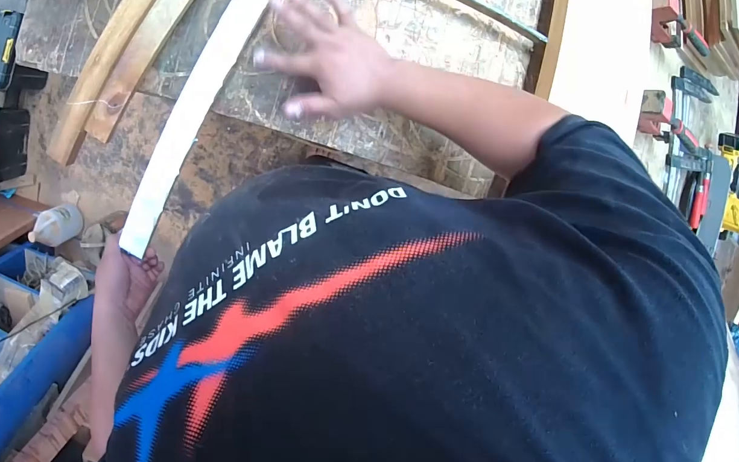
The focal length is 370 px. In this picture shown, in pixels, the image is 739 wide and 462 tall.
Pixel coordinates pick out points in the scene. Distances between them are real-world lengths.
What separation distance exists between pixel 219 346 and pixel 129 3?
1.425ft

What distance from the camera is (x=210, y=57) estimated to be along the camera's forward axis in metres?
0.390

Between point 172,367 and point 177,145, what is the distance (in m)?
0.307

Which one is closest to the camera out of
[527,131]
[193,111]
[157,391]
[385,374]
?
[385,374]

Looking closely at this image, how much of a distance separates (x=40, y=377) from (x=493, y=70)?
50.12 inches

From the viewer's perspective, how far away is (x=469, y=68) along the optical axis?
527mm

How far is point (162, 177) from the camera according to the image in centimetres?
42.1

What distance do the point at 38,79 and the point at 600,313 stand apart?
6.058 ft

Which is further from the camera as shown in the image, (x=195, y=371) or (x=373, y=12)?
(x=373, y=12)

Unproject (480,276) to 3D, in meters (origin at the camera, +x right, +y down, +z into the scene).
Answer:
(0.059, 0.024, 0.190)

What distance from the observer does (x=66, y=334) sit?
0.821m

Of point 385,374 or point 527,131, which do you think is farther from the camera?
point 527,131

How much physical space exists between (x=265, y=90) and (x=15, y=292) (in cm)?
110.9

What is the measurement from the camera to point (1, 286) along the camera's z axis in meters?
0.752

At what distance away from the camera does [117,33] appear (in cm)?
34.0

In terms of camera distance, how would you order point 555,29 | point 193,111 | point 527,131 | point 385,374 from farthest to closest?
point 555,29
point 193,111
point 527,131
point 385,374

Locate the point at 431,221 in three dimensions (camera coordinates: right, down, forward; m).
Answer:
(0.039, -0.005, 0.235)

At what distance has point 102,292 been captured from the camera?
401 mm

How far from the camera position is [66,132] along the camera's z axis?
365mm

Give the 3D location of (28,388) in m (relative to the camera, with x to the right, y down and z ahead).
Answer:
(-0.842, 0.445, 0.588)

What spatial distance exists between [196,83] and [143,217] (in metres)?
0.194

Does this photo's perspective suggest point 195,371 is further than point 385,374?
Yes

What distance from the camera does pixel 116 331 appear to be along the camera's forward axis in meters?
0.407
